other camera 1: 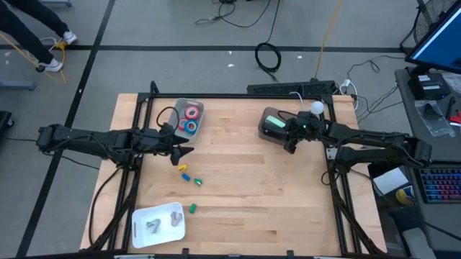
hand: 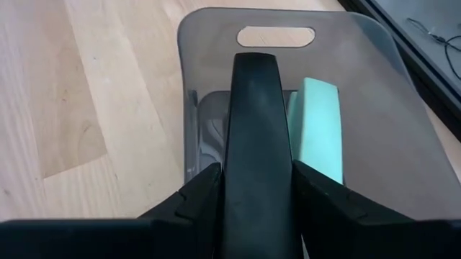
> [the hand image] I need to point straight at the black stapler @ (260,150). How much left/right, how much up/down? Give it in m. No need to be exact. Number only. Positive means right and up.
[0.00, 0.01]
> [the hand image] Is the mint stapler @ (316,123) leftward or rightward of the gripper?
right
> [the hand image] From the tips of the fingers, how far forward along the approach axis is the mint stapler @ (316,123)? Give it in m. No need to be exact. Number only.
0.05
